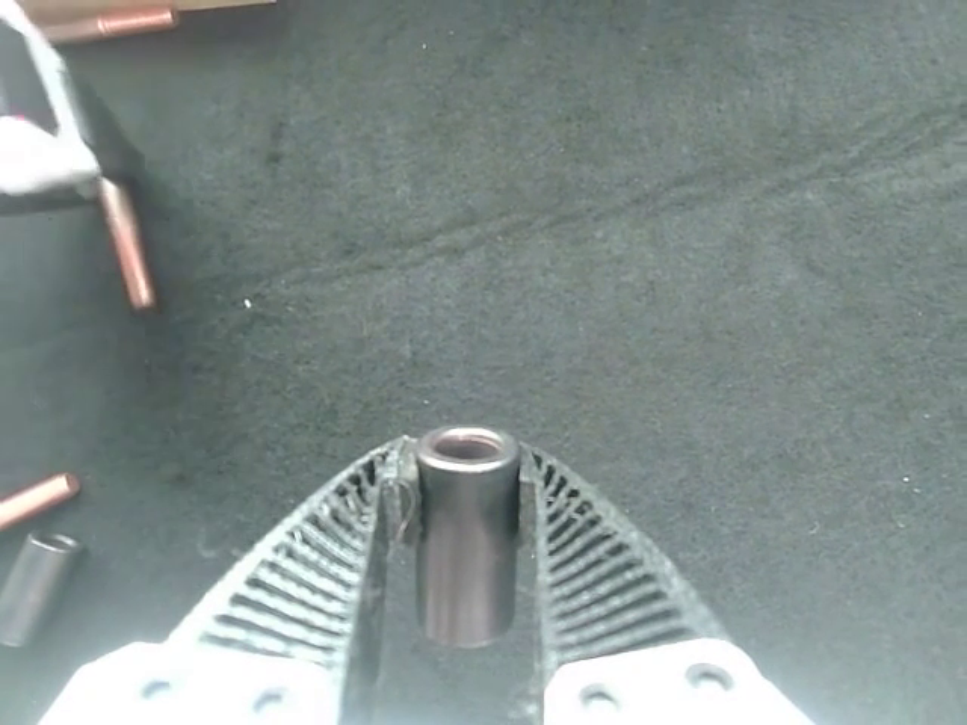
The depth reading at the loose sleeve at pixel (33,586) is 22.0 cm.
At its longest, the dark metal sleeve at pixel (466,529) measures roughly 4.1 cm.
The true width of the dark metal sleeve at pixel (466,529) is 1.8 cm.
